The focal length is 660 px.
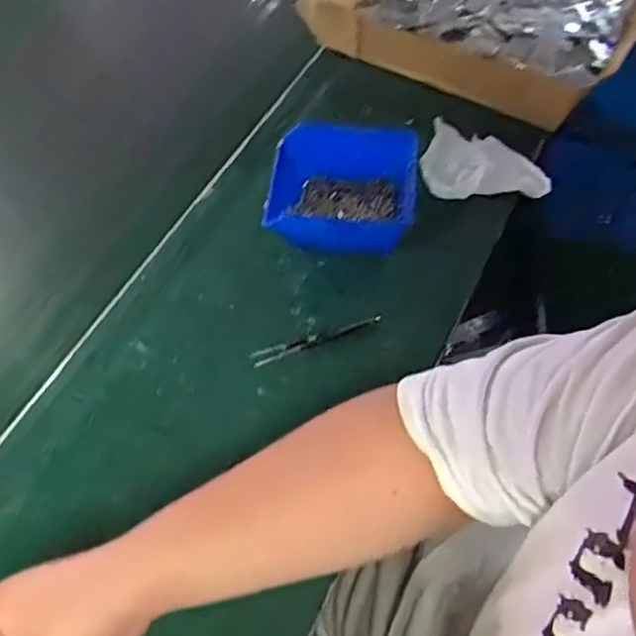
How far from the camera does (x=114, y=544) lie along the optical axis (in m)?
0.424

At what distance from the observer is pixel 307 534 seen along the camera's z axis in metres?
0.444

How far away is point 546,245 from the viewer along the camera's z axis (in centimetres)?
75.1

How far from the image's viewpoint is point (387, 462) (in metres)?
0.451

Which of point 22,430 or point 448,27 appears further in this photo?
point 448,27

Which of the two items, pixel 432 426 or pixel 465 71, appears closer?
pixel 432 426

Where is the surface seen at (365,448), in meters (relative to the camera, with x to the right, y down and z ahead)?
(0.033, 0.090, 0.455)

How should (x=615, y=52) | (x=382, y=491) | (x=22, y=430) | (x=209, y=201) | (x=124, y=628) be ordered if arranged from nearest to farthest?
(x=124, y=628), (x=382, y=491), (x=22, y=430), (x=209, y=201), (x=615, y=52)

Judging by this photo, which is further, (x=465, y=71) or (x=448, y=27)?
(x=448, y=27)

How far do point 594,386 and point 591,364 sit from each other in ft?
0.049

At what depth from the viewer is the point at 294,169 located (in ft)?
2.196

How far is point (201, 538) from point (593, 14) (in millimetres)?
734

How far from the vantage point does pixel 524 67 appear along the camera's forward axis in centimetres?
72.1

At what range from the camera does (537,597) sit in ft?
1.134

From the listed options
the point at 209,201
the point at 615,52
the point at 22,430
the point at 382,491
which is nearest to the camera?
the point at 382,491

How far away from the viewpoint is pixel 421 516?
448mm

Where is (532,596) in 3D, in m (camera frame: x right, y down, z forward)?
(0.115, 0.149, 0.352)

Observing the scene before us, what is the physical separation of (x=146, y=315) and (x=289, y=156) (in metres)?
0.214

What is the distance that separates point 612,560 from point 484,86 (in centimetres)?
56.2

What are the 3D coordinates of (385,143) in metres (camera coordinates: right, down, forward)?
(0.070, -0.180, 0.676)

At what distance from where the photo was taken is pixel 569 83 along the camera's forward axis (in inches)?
28.28

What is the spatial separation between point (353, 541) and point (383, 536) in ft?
0.070

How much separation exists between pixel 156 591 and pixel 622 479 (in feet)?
0.937
